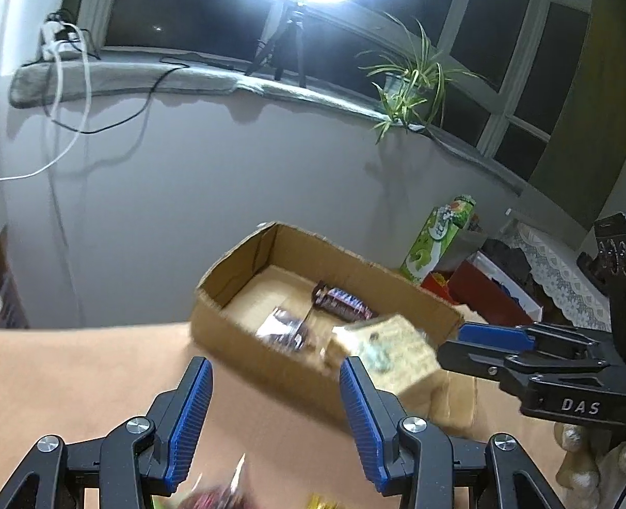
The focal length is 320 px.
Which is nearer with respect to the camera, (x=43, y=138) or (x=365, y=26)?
(x=43, y=138)

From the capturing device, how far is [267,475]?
189mm

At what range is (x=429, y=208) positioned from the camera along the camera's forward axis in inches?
35.97

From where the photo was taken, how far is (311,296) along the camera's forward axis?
0.36m

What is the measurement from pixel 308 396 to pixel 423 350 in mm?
131

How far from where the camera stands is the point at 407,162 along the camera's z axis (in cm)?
77.2

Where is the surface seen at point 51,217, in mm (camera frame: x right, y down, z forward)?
(-521, -91, 480)

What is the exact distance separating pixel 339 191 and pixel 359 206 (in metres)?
0.08

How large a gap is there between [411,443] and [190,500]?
0.15m

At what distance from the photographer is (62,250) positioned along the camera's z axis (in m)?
0.53

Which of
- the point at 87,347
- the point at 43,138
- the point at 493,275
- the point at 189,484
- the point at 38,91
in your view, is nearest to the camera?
the point at 189,484

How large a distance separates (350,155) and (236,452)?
2.101 feet

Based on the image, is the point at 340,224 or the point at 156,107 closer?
the point at 156,107

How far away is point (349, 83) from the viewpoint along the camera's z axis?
134.9cm

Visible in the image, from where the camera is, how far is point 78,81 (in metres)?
0.36

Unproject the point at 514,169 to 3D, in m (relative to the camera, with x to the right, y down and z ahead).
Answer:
(1.414, -0.612, 1.835)

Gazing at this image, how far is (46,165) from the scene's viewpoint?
1.382 ft

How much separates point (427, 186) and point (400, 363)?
2.277 feet

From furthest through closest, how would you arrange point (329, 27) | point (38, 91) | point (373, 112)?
point (329, 27) → point (373, 112) → point (38, 91)

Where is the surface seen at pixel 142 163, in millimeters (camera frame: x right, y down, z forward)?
(-315, -178, 519)

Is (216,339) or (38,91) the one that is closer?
(216,339)

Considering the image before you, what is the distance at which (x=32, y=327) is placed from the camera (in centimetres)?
58.6

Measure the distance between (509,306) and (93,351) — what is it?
0.91 meters
